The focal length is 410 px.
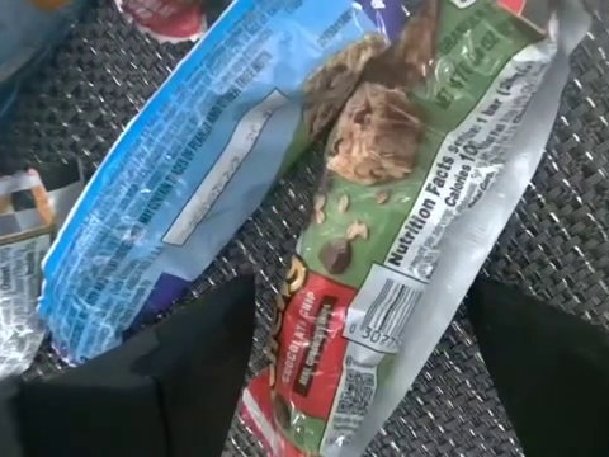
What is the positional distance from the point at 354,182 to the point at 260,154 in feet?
0.077

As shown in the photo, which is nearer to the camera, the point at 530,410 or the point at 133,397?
the point at 133,397

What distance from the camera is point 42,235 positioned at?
0.116m

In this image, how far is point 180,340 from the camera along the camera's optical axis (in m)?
0.069

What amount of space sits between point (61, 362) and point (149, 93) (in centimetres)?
9.5

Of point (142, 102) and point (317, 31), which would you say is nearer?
point (317, 31)

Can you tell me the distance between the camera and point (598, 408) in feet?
0.208

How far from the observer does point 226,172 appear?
0.321ft

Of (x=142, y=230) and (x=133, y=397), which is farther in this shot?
(x=142, y=230)

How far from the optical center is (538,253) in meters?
0.104

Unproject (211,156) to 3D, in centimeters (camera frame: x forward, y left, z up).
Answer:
(9.6, 2.1, 1.7)

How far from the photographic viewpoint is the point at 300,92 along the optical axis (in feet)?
0.299

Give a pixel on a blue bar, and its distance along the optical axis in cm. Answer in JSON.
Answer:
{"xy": [182, 178], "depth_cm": 9.8}

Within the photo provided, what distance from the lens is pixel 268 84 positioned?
0.297 feet

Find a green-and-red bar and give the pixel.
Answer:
[416, 241]

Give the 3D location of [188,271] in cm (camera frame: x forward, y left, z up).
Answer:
(11.0, 3.0, -1.1)

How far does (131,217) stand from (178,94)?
3.1 centimetres

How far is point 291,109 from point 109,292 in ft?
0.218

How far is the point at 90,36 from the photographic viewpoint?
0.397 feet
